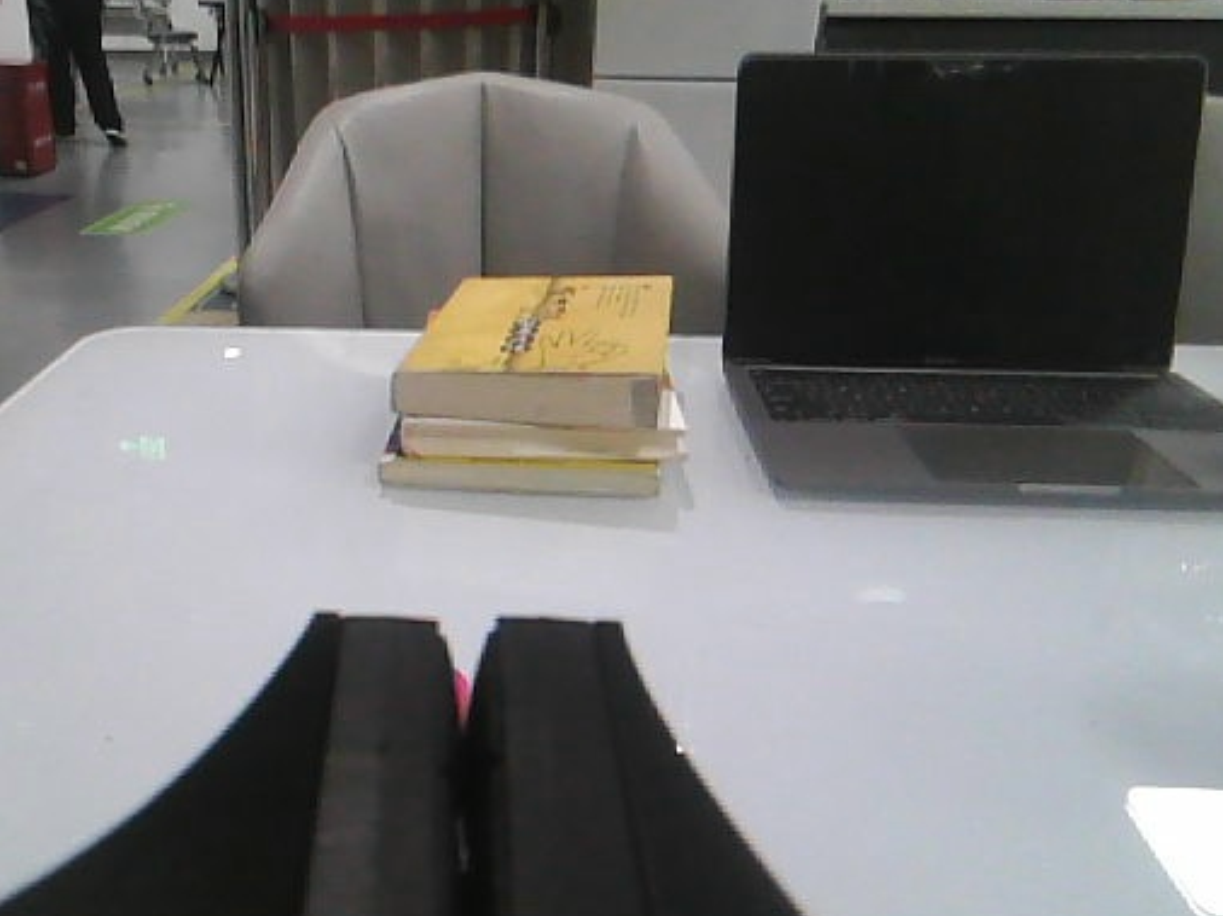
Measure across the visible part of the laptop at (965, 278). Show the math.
True size ≈ 29.6 cm
Endpoints: (731, 276), (1178, 281)
Apparent size = √((1178 − 731)² + (281 − 276)²) = 447 px
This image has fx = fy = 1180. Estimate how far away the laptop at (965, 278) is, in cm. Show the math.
Distance from the camera = focal length × true size ÷ apparent size = 1180 × 29.6 ÷ 447 = 78.1 cm
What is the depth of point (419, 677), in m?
0.10
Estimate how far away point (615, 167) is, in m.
1.17
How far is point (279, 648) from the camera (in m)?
0.50
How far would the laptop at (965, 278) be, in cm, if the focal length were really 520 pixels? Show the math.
Distance from the camera = focal length × true size ÷ apparent size = 520 × 29.6 ÷ 447 = 34.4 cm
